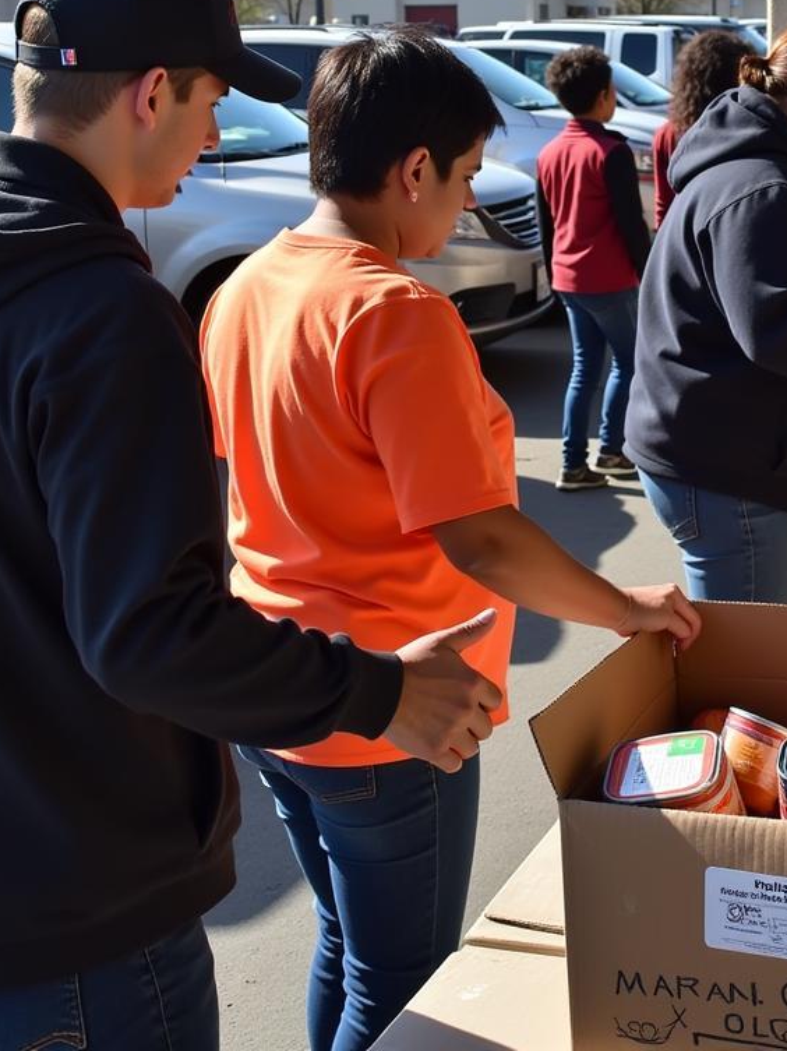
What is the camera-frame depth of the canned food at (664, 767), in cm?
188.9
